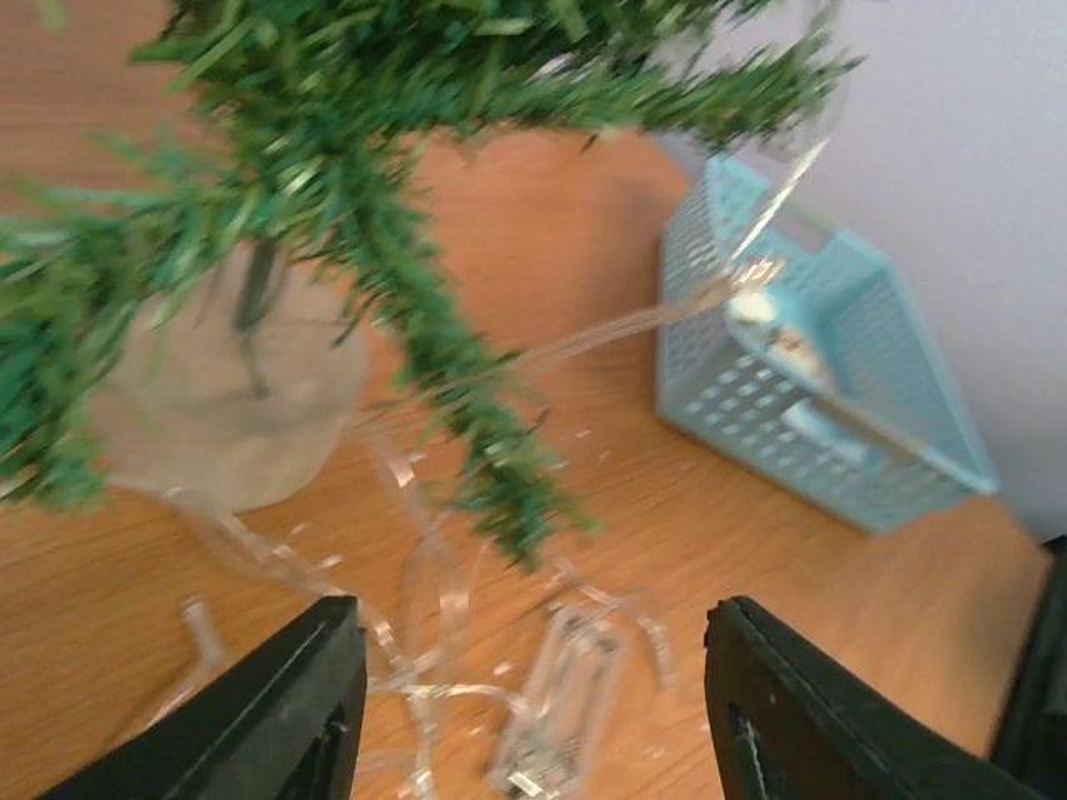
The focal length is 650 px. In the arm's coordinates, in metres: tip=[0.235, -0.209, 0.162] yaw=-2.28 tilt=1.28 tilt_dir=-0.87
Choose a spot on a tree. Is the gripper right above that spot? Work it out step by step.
Tree: at (320, 95)
Spot straight below the gripper: below the picture
Gap right in the picture ≈ -0.062 m
Gap up in the picture ≈ 0.110 m
Picture right, in the arm's axes = (cos(yaw), sin(yaw)) = (cos(-2.28), sin(-2.28)) = (-0.651, -0.759)
Picture up, in the arm's axes = (-sin(yaw), cos(yaw)) = (0.759, -0.651)
Move = gap right × picture right + gap up × picture up = -0.062 × (-0.651, -0.759) + 0.110 × (0.759, -0.651) = (0.124, -0.025) m
Target = tip + move = (0.235, -0.209) + (0.124, -0.025) = (0.359, -0.234) m
Length of the move = √(0.124² + (-0.025)²) = 0.126 m
Lined up (within 0.02 m)? 0.126 ≥ 0.02, so no
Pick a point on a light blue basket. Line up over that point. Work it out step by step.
Light blue basket: at (884, 450)
Spot straight below the gripper: below the picture
Gap right in the picture ≈ 0.275 m
Gap up in the picture ≈ 0.214 m
Picture right, in the arm's axes = (cos(yaw), sin(yaw)) = (cos(-2.28), sin(-2.28)) = (-0.651, -0.759)
Picture up, in the arm's axes = (-sin(yaw), cos(yaw)) = (0.759, -0.651)
Move = gap right × picture right + gap up × picture up = 0.275 × (-0.651, -0.759) + 0.214 × (0.759, -0.651) = (-0.017, -0.348) m
Target = tip + move = (0.235, -0.209) + (-0.017, -0.348) = (0.218, -0.557) m
Length of the move = √((-0.017)² + (-0.348)²) = 0.348 m
Lined up to begin with (within 0.02 m)? 0.348 ≥ 0.02, so no
